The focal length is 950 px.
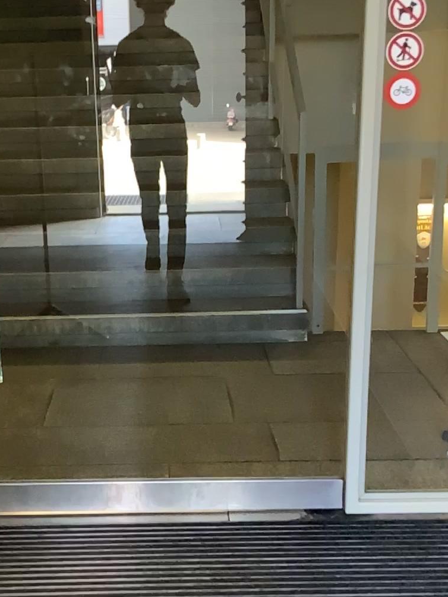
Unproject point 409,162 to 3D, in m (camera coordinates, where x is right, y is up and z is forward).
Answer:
(0.94, 0.70, 4.98)

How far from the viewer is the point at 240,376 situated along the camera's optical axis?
4258 millimetres

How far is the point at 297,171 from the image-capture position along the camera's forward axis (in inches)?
185

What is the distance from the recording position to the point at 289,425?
12.1ft

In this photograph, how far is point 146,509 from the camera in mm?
2910

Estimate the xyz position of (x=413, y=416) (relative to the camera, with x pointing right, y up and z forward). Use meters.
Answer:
(0.73, -0.46, 3.73)

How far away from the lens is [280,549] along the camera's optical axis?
9.14ft

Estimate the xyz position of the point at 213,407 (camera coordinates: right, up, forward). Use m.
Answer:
(-0.04, -0.44, 3.85)

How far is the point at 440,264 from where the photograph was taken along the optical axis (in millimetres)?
4893

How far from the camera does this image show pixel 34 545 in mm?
2794

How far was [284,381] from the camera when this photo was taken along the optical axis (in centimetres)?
421

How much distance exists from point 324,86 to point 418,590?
273cm

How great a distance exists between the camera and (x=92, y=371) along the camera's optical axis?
4.28m
